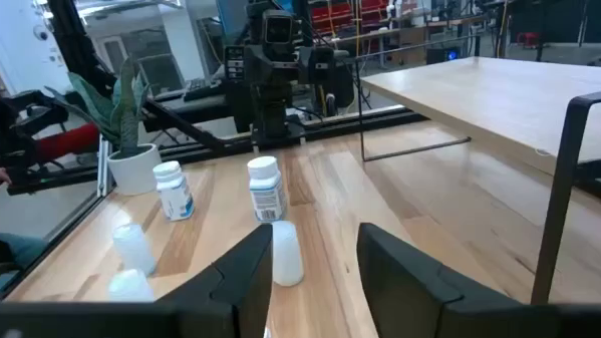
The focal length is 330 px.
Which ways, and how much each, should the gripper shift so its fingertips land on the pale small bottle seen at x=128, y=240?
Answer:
18.8 cm to the left, 13.5 cm down and 22.7 cm forward in the hand's frame.
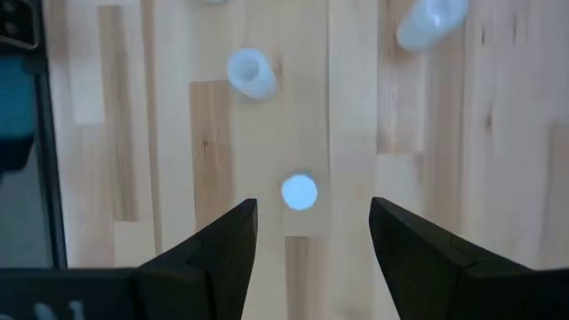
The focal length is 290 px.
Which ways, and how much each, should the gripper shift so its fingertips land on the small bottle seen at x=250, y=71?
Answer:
3.8 cm to the left, 4.3 cm up and 13.1 cm forward in the hand's frame.
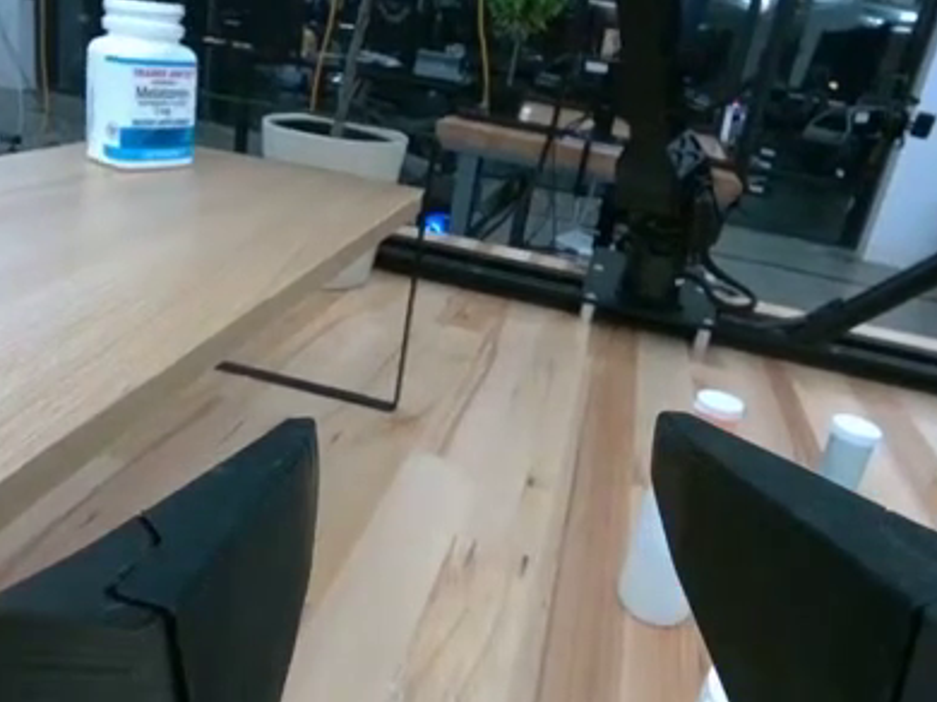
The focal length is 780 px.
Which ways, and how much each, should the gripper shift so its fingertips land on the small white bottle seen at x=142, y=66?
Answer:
14.7 cm to the left, 4.1 cm up and 31.2 cm forward in the hand's frame.
